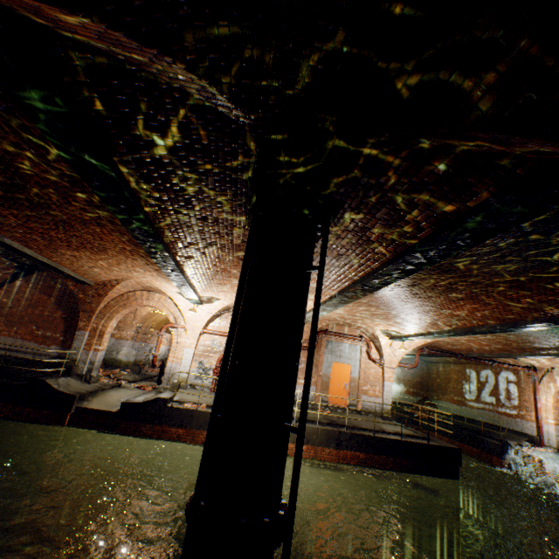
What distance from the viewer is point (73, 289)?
13.1 meters

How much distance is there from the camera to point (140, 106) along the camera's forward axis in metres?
2.88

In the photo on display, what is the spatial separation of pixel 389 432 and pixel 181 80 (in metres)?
14.8

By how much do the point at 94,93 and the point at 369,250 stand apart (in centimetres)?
443

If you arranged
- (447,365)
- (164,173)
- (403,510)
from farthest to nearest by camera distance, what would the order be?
(447,365)
(403,510)
(164,173)

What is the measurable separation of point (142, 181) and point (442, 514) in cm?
1599

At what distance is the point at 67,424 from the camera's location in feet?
34.7

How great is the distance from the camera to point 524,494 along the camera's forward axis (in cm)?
1370

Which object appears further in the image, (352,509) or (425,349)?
(425,349)

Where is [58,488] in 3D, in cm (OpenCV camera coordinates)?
(-795, 754, 1007)

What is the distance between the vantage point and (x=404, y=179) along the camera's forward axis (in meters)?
3.38

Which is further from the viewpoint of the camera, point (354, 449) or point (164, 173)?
point (354, 449)

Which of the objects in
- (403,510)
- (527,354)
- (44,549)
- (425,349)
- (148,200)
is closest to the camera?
(148,200)

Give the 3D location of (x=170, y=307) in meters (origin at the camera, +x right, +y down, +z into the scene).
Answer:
(-5.50, 1.43, 14.12)

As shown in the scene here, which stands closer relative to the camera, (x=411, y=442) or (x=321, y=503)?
(x=321, y=503)

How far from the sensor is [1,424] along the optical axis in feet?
33.3

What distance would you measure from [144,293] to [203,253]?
28.5 ft

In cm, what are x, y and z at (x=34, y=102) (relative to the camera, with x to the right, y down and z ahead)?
(-236, -170, 269)

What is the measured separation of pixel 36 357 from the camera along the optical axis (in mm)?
12797

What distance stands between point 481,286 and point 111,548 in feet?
46.0

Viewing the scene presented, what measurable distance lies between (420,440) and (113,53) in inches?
616

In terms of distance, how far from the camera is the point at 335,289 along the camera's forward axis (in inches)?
304

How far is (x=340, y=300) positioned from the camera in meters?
8.18
